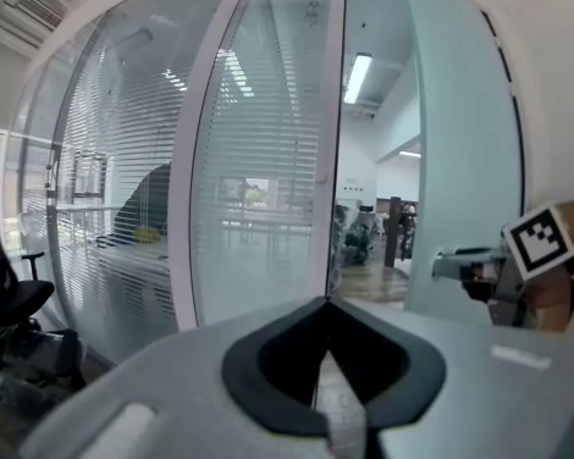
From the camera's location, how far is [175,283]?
1.832 ft

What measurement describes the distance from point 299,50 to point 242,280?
747mm

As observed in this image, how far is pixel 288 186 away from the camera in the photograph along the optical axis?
19.56 inches

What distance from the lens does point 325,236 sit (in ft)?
1.628

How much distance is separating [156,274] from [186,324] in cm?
19.6

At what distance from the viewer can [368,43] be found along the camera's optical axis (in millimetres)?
1752

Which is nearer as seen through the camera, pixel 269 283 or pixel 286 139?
pixel 286 139

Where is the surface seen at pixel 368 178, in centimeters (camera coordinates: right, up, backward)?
(171.1, 106.5, -353.3)

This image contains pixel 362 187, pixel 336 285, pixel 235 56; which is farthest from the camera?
pixel 362 187

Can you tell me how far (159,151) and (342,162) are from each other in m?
3.595

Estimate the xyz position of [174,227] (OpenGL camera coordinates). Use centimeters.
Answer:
(-34.5, -0.1, -53.2)

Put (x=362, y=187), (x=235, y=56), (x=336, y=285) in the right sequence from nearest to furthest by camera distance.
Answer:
(x=235, y=56)
(x=336, y=285)
(x=362, y=187)

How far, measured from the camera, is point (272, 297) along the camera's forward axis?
1.820 ft

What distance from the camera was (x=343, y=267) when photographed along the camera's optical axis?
110.17 inches

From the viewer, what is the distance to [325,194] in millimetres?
482

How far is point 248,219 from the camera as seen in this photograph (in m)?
0.527

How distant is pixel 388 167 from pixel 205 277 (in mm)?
4025

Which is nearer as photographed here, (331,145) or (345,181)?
(331,145)

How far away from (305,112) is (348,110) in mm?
3928

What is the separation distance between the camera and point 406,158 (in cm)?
333.2

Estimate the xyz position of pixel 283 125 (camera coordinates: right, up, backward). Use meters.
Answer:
(-0.015, 0.295, -0.472)

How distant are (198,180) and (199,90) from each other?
0.948ft
